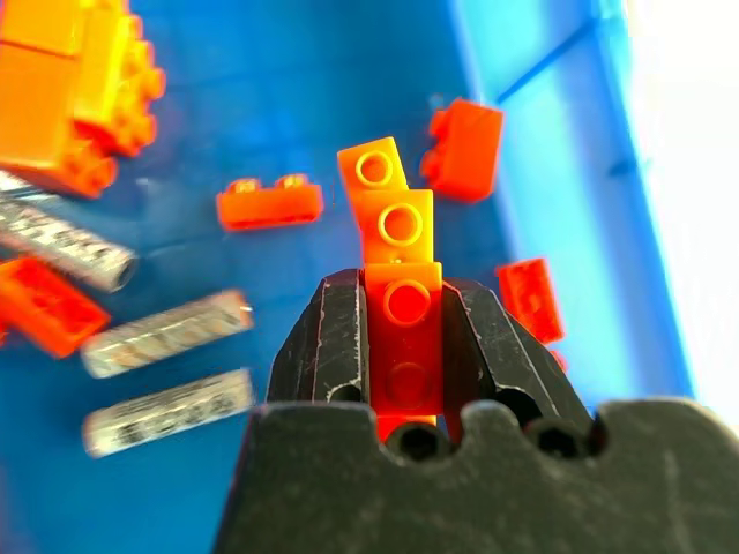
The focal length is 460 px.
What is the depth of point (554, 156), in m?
0.140
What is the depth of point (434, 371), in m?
0.094
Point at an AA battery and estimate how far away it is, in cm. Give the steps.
Pixel: (98, 262)
Endpoints: (51, 264), (70, 223)
Span in the image = sqrt((70 - 51)**2 + (264 - 223)**2) = 45 px
Physical span ~ 1.3 cm
Depth = focal length * physical span / span in the image = 460 * 1.3 / 45 = 13.3 cm
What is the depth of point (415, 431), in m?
0.063
